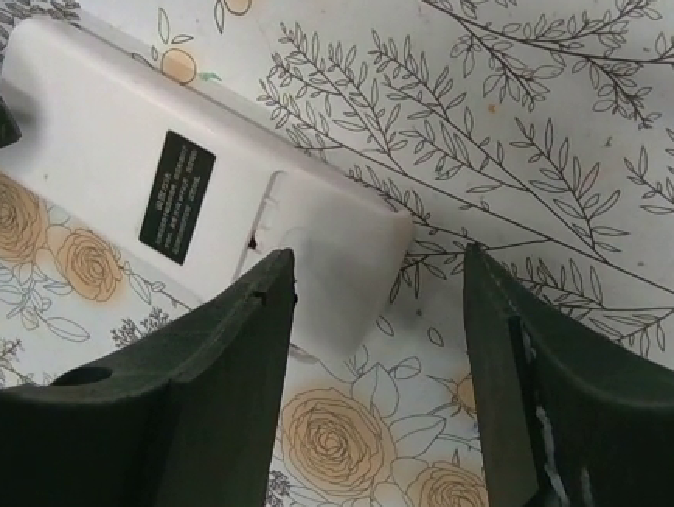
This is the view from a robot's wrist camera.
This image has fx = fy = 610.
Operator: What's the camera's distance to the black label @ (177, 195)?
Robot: approx. 17.3 centimetres
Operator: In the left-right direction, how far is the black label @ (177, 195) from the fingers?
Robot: left by 5.7 centimetres
